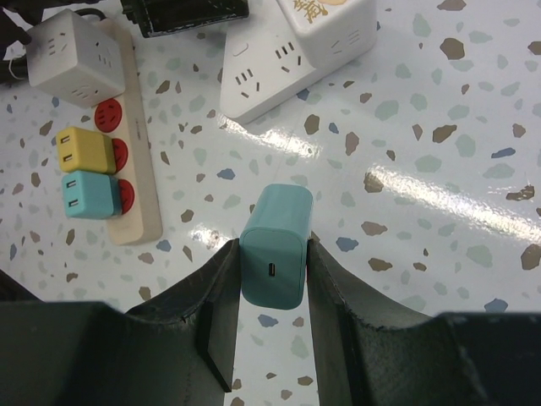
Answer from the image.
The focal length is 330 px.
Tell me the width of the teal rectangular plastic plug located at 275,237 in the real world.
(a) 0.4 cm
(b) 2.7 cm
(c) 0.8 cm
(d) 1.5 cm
(b)
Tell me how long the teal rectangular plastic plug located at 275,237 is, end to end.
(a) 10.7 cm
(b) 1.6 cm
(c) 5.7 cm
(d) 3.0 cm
(c)
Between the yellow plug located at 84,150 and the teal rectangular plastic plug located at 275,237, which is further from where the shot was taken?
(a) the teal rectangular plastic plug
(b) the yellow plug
(b)
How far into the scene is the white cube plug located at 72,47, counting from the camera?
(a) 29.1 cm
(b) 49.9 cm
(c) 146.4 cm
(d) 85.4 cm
(a)
